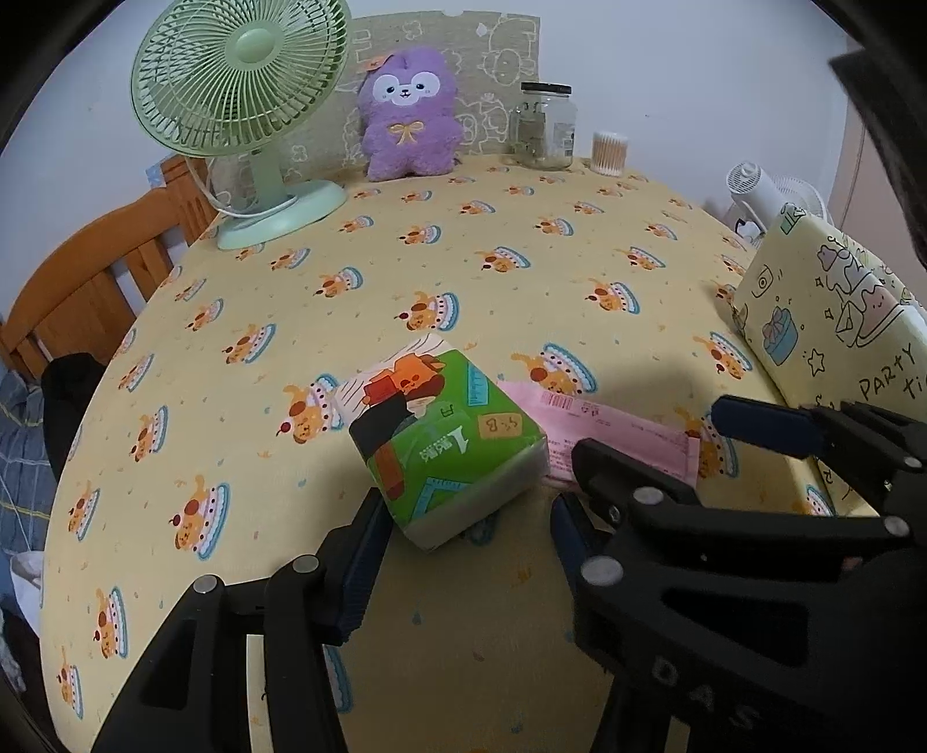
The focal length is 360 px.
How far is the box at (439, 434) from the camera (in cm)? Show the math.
Physical span ≈ 5.0 cm
Edges: (373, 475), (505, 395)
Span in pixels = √((505 - 373)² + (475 - 395)²) = 154 px
Distance = focal length × physical span / span in pixels = 360 × 5.0 / 154 = 11.7 cm
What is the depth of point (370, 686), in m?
0.085
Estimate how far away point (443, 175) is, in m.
0.406
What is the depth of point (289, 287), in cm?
23.3
